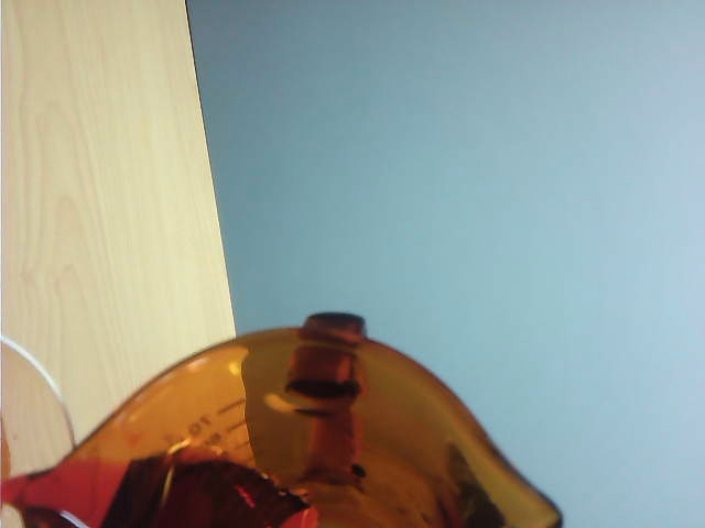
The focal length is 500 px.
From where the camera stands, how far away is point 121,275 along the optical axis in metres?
0.40

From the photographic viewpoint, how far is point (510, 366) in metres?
0.48

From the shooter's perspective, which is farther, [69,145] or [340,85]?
[340,85]

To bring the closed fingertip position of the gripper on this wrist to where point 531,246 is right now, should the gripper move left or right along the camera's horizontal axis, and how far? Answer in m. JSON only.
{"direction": "right", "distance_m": 0.168}

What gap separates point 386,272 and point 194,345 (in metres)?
0.20

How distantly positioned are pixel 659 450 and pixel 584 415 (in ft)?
0.23

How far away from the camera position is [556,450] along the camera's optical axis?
0.47 metres

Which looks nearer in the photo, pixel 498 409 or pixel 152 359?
pixel 152 359

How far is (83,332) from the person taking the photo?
0.35 metres

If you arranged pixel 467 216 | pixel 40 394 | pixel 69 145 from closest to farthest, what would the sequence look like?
pixel 40 394 < pixel 69 145 < pixel 467 216

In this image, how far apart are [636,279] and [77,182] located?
18.13 inches

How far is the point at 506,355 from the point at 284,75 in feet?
1.17

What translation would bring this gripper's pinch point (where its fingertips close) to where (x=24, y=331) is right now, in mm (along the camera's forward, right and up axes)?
(215, -198, -6)

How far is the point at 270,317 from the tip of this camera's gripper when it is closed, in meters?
0.45

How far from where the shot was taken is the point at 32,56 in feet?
1.12

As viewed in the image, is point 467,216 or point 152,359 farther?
point 467,216

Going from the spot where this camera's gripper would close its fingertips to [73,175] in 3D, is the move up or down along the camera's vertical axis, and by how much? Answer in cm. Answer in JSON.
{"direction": "up", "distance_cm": 10.0}

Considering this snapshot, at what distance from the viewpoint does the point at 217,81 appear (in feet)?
1.76

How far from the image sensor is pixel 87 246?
36.7cm

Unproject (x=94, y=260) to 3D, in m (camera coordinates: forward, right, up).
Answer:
(0.371, -0.195, 0.002)

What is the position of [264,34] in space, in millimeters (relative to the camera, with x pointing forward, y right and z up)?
(518, -97, 235)

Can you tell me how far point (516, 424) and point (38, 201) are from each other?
436 millimetres

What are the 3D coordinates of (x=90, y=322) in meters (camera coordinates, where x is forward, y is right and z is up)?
(0.361, -0.192, -0.043)

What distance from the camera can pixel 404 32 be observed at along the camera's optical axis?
48.0 cm

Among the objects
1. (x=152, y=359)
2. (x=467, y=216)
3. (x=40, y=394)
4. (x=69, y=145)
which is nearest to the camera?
(x=40, y=394)

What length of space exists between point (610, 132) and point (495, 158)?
98mm

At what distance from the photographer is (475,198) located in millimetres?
472
